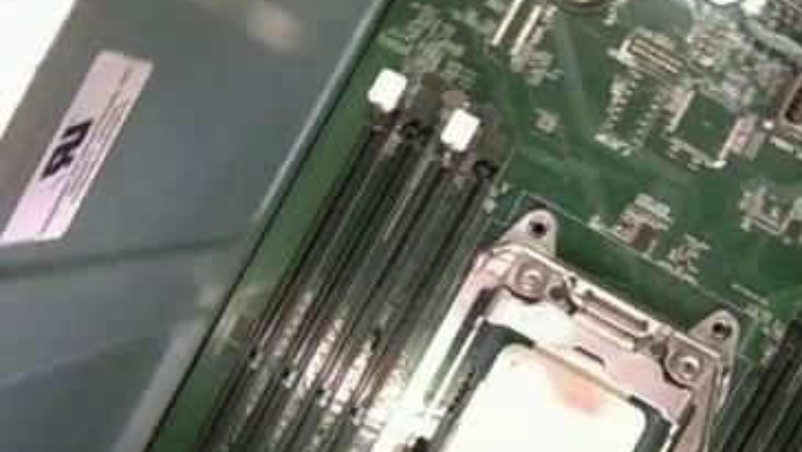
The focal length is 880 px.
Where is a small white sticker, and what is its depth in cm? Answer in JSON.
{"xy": [76, 153], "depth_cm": 12.3}
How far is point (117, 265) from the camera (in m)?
0.159
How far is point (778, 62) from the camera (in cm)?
23.3
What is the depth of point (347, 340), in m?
0.232
